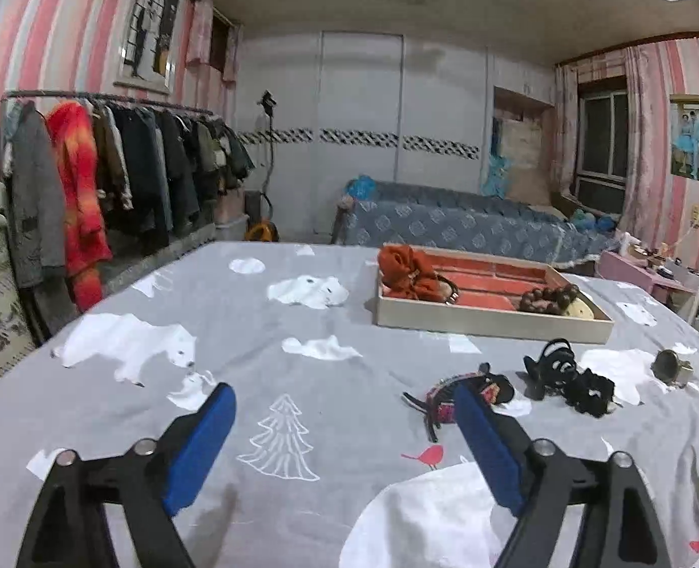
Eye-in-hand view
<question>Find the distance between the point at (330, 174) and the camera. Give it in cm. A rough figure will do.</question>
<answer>About 342 centimetres from the camera.</answer>
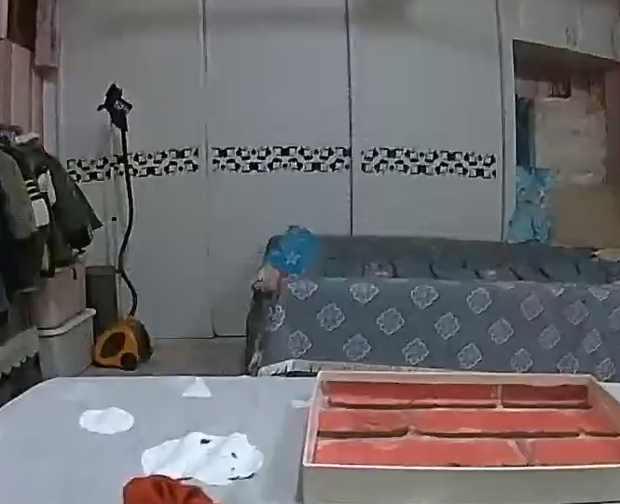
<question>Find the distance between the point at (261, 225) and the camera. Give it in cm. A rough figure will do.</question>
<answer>About 371 centimetres from the camera.</answer>
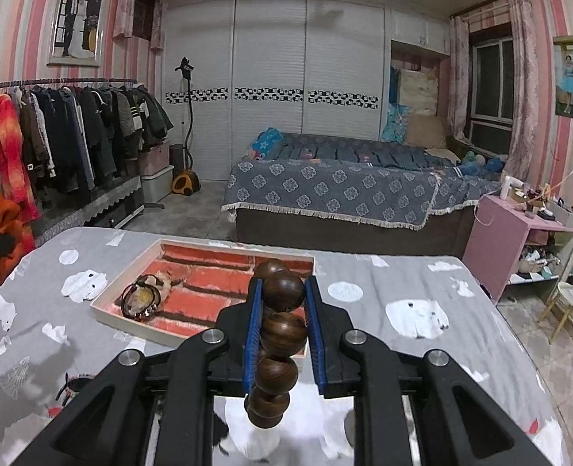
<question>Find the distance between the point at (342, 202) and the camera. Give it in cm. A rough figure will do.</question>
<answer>About 158 centimetres from the camera.</answer>
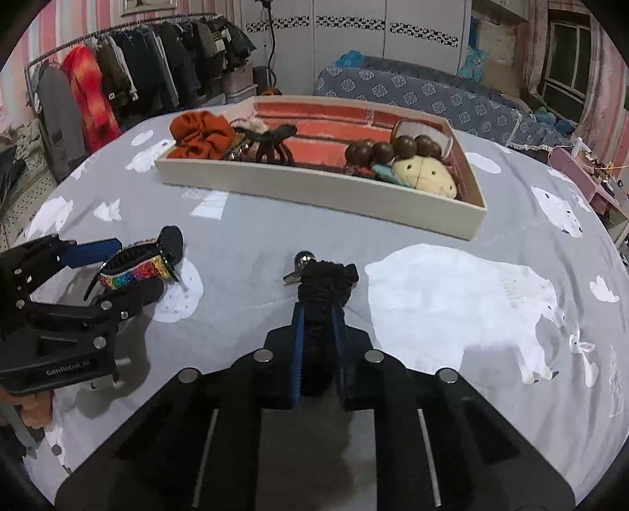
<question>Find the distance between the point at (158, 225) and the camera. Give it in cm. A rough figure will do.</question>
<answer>About 19 centimetres from the camera.</answer>
